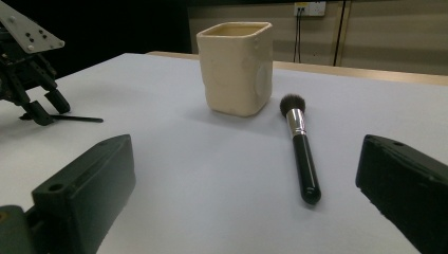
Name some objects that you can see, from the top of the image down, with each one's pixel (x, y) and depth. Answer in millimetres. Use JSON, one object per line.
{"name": "cream ceramic cup", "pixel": [236, 58], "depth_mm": 267}
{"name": "black makeup brush", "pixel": [292, 107], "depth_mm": 291}

